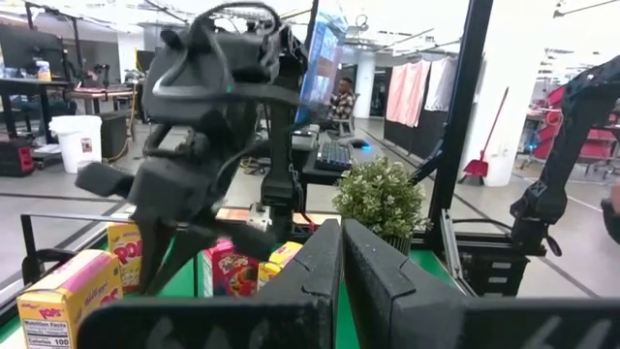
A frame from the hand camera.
Q: Is the carton at (x=229, y=268) further left than the gripper is?
A: yes
Q: How far ahead of the fingertips, along the gripper's axis, is the carton at (x=229, y=268)?
A: 0.282 metres
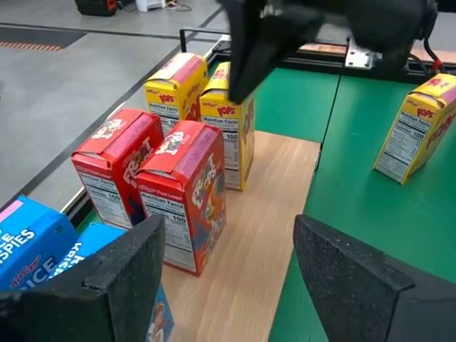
Q: Is the blue carton at (x=101, y=234) further left than the gripper is?
A: yes
Q: How far ahead of the fingertips, along the gripper's axis, is the blue cereal box at (x=6, y=257)?
A: 0.049 metres
